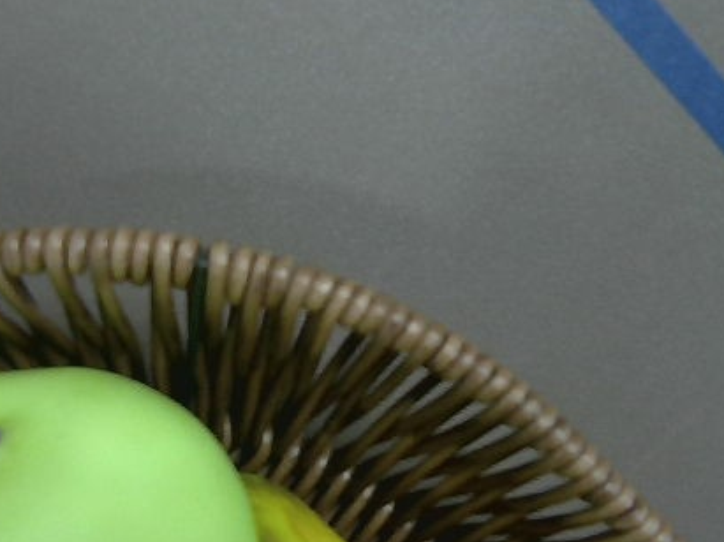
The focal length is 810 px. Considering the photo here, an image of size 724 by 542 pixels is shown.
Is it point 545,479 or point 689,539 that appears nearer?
point 545,479

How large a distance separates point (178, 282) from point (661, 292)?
4.16 inches

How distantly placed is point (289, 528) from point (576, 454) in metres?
0.048

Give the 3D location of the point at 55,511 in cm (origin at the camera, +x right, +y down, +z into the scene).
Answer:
(-3.9, 3.1, 10.1)

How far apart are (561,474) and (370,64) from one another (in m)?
0.087

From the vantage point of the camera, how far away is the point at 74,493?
0.102m

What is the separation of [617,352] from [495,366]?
2.26 inches

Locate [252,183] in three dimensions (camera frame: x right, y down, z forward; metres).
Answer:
(-0.022, -0.018, 0.165)

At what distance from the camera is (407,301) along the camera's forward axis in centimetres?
17.1

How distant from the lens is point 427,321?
0.423 ft

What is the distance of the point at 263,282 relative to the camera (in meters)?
0.126

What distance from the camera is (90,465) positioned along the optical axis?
105mm

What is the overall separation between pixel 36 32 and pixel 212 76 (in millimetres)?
34

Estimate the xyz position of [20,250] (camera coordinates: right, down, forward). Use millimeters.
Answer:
(-52, -3, 122)

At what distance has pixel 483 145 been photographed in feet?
0.555

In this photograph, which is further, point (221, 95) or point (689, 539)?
point (689, 539)

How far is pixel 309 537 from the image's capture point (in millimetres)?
125

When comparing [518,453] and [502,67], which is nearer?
[518,453]

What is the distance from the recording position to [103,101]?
0.160 metres

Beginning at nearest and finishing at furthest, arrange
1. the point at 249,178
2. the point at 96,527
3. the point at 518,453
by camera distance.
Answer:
the point at 96,527 → the point at 518,453 → the point at 249,178

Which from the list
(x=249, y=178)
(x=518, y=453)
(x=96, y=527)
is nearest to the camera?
(x=96, y=527)

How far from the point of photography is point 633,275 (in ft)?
0.575

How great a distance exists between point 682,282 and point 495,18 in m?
0.068
